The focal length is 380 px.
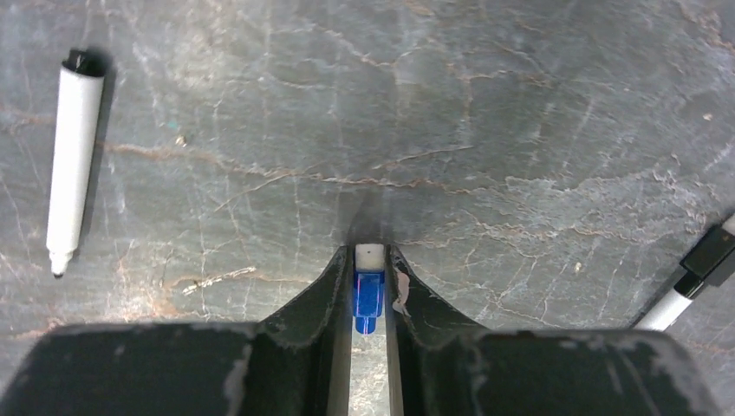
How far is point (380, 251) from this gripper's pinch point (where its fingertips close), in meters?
0.005

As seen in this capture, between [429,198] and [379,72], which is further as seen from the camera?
[429,198]

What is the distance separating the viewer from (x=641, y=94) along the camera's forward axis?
0.13 metres

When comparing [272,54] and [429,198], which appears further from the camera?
[429,198]

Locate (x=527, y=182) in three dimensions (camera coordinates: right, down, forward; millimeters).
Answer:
(59, -10, 144)

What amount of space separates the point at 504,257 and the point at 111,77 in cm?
15.7

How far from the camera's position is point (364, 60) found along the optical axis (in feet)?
0.39

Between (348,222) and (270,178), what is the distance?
34 millimetres

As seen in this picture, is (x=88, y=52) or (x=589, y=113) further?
(x=589, y=113)

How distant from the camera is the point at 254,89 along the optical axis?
0.12 meters

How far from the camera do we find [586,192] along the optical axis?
0.487 ft

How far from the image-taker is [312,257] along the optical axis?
0.15 m

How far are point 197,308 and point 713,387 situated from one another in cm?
28.9

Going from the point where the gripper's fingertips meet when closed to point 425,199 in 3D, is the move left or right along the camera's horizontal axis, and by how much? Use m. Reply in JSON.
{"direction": "right", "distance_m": 0.022}

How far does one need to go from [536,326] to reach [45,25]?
0.717 ft

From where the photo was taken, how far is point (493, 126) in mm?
132

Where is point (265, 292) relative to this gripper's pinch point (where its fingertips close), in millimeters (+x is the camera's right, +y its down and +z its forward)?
(-44, 17, 9)

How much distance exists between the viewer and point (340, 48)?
0.12 metres

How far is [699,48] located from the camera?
0.412ft

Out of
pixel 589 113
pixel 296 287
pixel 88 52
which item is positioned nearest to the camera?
pixel 88 52

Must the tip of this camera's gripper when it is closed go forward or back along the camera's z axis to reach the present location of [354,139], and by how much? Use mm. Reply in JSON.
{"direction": "back", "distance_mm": 19}

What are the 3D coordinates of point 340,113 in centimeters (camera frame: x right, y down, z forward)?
(-1.1, -3.2, 12.6)

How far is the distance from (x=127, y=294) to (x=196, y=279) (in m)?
0.03

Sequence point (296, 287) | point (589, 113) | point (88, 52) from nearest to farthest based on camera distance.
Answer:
1. point (88, 52)
2. point (589, 113)
3. point (296, 287)

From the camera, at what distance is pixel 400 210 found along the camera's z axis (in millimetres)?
145

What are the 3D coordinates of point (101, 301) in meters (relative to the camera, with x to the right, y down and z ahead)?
(-0.112, 0.038, 0.153)

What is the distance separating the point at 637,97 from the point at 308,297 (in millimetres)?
132
